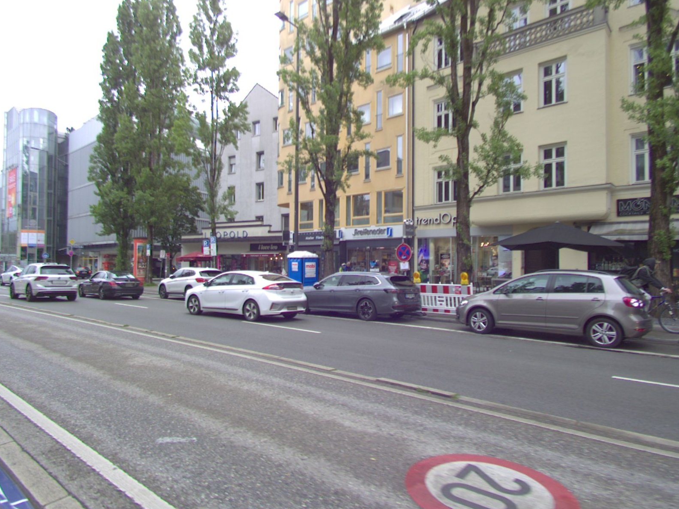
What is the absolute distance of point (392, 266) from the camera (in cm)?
2681

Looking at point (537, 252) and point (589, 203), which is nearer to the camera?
point (589, 203)

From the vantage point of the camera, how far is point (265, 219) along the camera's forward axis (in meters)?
43.1

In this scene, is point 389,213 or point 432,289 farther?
point 389,213

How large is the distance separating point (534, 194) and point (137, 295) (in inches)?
751

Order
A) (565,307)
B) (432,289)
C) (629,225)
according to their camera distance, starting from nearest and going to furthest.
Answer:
1. (565,307)
2. (432,289)
3. (629,225)

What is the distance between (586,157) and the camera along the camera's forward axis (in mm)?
18674

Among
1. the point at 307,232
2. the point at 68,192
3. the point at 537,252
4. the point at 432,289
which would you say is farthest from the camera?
the point at 68,192

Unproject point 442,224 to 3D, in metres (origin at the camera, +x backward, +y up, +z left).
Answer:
(-23.95, 1.62, -5.69)

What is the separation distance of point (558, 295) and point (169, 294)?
17.6m

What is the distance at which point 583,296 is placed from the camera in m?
9.27

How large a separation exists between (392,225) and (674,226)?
585 inches

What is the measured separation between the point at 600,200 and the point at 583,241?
19.9 feet

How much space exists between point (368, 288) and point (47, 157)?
64786 millimetres

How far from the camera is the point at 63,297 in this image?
1748cm

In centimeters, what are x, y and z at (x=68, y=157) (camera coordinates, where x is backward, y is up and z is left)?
(-6132, 1383, 3994)

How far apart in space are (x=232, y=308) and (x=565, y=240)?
34.9ft

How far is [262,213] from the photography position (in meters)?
43.3

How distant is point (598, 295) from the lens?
9.08 metres

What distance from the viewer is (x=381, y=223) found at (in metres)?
26.6

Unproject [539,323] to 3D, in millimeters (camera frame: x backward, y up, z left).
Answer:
(-9768, -1499, -4475)

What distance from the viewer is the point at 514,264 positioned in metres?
21.4

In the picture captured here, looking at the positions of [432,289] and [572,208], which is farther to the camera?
[572,208]
